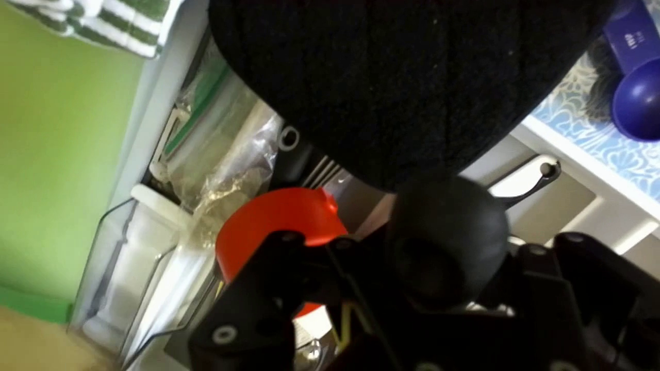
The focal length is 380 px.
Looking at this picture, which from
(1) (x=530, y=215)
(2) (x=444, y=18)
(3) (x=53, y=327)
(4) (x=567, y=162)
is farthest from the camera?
(3) (x=53, y=327)

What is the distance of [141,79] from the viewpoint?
26.1 centimetres

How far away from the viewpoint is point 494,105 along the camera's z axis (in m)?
0.177

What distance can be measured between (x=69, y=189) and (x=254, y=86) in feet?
0.682

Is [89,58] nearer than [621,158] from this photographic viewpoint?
No

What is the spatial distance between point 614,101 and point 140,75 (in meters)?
0.291

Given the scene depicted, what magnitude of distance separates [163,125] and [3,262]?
0.210m

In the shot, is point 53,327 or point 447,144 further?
point 53,327

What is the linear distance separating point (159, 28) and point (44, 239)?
25.3 centimetres

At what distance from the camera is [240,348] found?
0.272 feet

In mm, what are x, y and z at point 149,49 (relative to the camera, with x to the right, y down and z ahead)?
(-87, -65, 180)

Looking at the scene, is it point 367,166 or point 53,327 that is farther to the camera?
point 53,327

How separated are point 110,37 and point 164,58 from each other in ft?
0.276

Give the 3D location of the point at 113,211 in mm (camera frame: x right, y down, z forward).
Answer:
(-177, 20, 305)

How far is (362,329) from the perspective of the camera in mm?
100

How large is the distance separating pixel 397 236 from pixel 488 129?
0.096 meters

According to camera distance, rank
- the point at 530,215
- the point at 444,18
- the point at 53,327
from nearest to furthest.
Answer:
the point at 444,18, the point at 530,215, the point at 53,327

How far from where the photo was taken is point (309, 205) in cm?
24.4

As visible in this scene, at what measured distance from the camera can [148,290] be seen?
317 mm

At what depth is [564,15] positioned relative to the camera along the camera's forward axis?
0.538 feet

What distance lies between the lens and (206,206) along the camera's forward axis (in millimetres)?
265

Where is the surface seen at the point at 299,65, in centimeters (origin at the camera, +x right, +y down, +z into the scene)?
(-1.6, -6.0, 18.7)

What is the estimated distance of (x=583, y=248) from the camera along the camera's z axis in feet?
0.393
